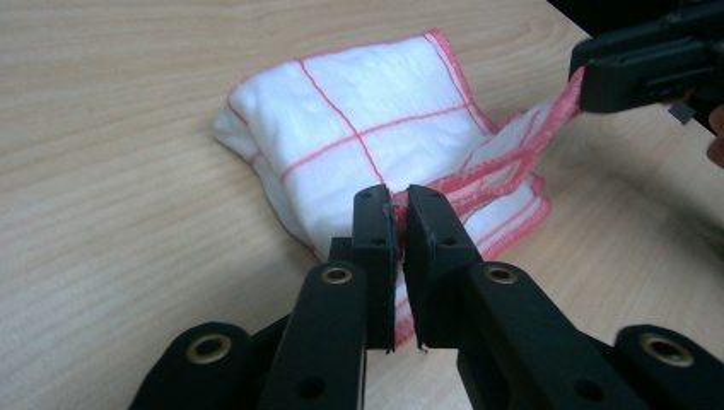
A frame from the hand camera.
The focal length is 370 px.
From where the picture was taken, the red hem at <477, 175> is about 0.133 metres away.
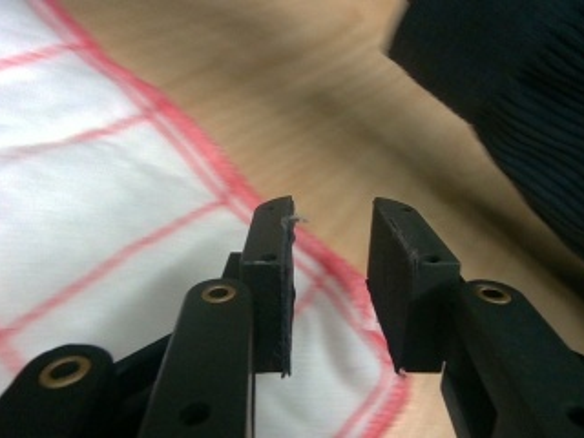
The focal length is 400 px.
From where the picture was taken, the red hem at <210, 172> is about 0.162 metres away.
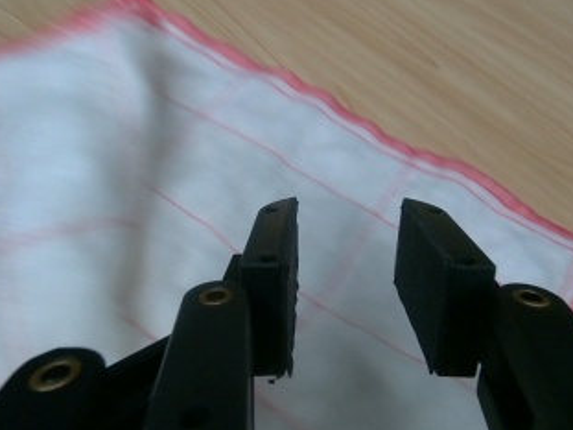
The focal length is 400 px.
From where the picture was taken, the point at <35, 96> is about 0.189 metres away.
